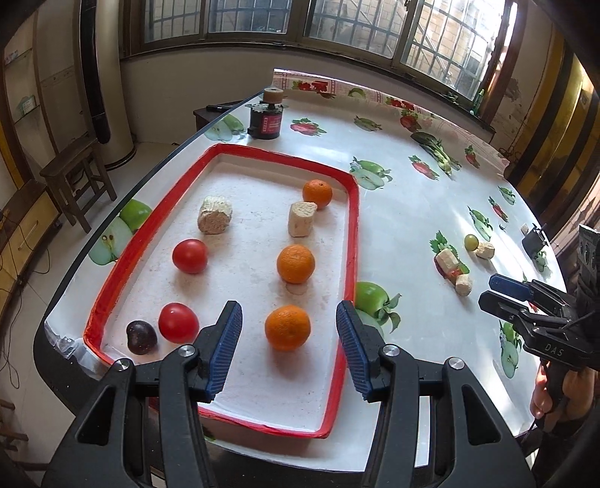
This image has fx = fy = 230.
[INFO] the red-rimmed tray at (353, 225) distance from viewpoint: 25 centimetres
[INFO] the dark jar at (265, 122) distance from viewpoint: 36 centimetres
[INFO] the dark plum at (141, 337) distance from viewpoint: 14 centimetres
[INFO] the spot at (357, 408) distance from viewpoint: 15 centimetres
